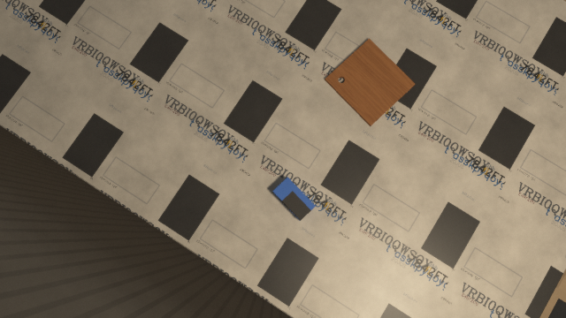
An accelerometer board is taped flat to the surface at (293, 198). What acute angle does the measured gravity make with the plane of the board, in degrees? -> 90°.
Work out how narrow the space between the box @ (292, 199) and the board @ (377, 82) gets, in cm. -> 17.5 cm.
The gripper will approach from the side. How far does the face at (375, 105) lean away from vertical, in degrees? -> 90°.
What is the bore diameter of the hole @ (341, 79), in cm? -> 1.2 cm.
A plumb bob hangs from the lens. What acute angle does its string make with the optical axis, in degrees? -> 9°.
